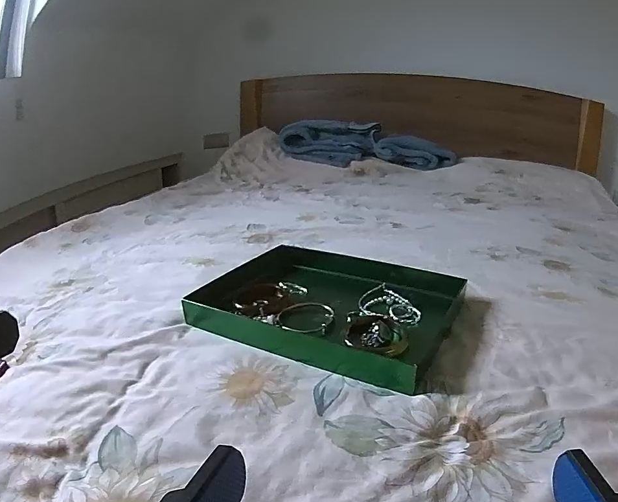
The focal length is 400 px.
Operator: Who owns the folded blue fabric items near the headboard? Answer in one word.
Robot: Unknown
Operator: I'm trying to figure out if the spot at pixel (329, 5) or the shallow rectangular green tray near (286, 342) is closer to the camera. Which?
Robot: shallow rectangular green tray near (286, 342)
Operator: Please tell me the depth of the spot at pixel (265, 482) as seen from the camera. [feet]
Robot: 0.8
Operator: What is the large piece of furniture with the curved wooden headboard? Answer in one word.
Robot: Bed
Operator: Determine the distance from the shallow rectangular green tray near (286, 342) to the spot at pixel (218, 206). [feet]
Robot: 2.8
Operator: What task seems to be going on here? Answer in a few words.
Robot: Sorting or picking up jewellery
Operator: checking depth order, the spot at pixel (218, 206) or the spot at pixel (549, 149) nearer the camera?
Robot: spot at pixel (218, 206)
